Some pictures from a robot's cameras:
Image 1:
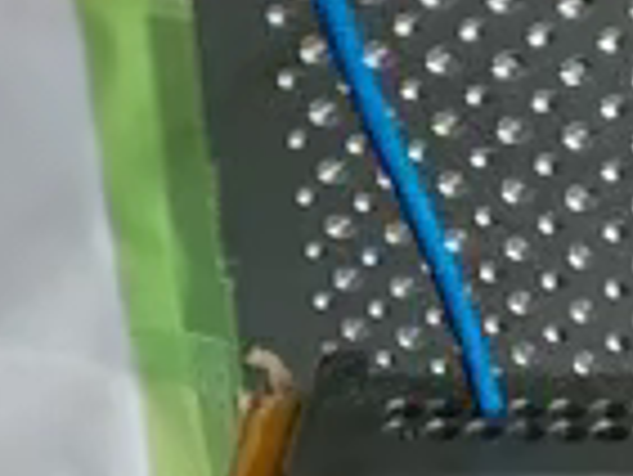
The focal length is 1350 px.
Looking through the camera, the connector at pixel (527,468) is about 11 centimetres away.
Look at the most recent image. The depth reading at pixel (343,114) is 41 centimetres.
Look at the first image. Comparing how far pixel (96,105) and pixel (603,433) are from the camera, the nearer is pixel (603,433).
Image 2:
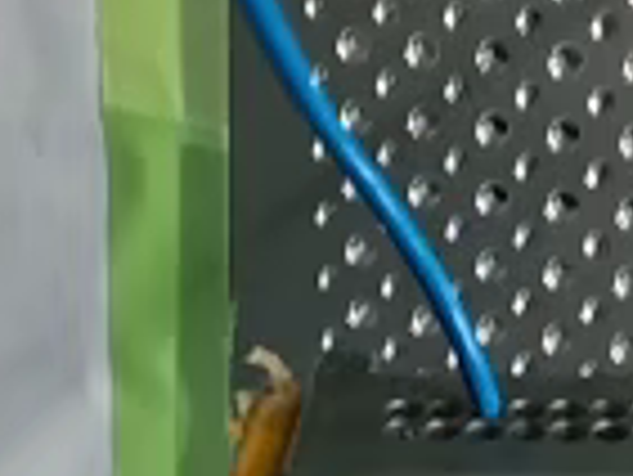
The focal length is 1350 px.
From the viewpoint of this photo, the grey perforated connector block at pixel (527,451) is 11 centimetres away.
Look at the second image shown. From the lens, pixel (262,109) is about 39 centimetres away.
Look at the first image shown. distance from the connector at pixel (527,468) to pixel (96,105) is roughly 35 centimetres
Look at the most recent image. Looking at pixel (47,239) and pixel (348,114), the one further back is pixel (47,239).
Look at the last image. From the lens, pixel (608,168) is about 36 centimetres away.
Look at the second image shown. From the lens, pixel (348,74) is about 38 centimetres away.
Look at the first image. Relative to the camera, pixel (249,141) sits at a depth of 43 centimetres.
